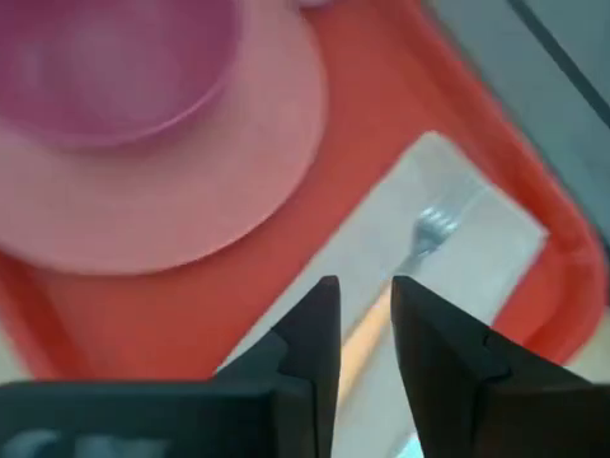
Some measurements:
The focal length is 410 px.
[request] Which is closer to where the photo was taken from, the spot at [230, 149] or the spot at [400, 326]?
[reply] the spot at [400, 326]
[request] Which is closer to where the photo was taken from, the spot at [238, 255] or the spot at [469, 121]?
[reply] the spot at [238, 255]
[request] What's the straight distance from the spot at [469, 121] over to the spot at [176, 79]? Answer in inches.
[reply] 8.9 inches
